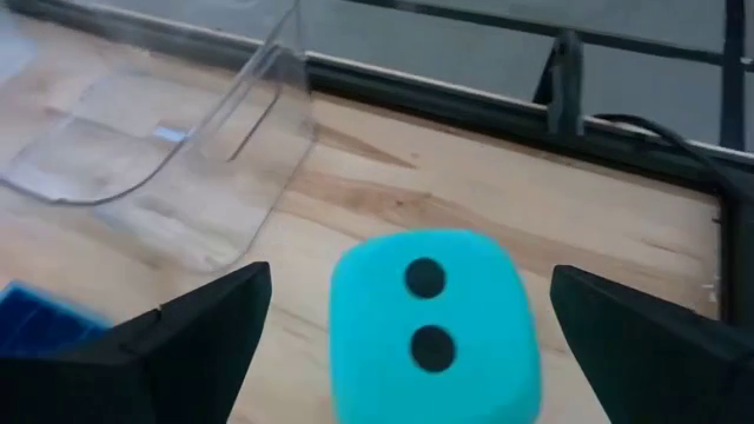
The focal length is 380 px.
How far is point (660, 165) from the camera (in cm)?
25.4
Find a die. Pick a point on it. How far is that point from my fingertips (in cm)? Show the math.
Where the fingertips would meet: at (414, 279), depth ≈ 10.9 cm
Die: at (436, 353), depth ≈ 14.0 cm
Forward = object depth − fingertip depth = 14.0 − 10.9 = 3.1 cm
Right of the fingertips ≈ 1.1 cm
Down from the fingertips ≈ 3.3 cm
Total distance = √(forward² + right² + down²) = √(3.1² + 1.1² + 3.3²) = 4.7 cm
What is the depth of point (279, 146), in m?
0.252
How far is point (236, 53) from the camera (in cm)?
34.3
